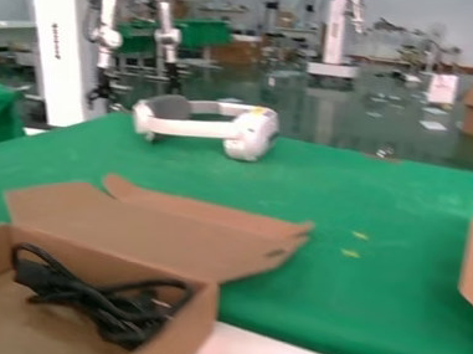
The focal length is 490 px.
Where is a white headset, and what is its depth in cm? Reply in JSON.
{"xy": [164, 114], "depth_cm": 86.6}
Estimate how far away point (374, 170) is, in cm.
82.4
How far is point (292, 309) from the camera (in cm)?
44.9
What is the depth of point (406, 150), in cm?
351.6
